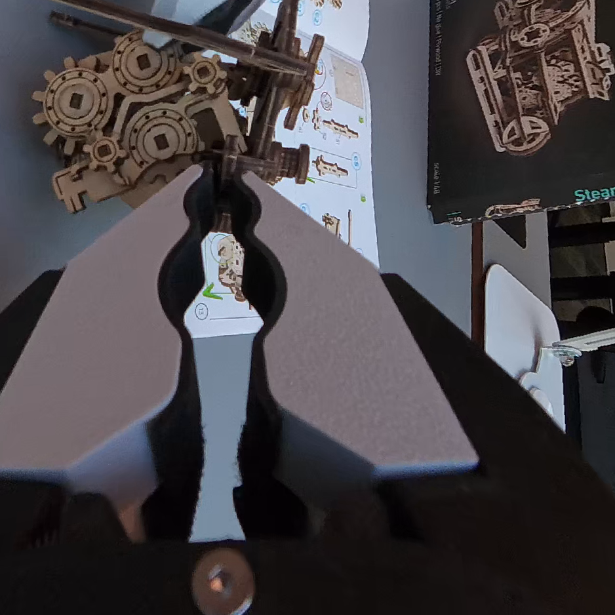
[request] For the spot at pixel (547, 379) and the spot at pixel (331, 197), how much farther from the camera is the first? Round it.
[reply] 22 centimetres
[request] For the spot at pixel (599, 170) and the spot at pixel (178, 67), how much farther from the camera is the first? Round it.
[reply] 17 centimetres
[request] For the spot at pixel (94, 83) and the spot at pixel (465, 495), how much farther from the camera is the first? Round it.
[reply] 6 centimetres
[request] From where this photo was taken, how far away is the spot at pixel (149, 142)? Round it.
[reply] 14 centimetres
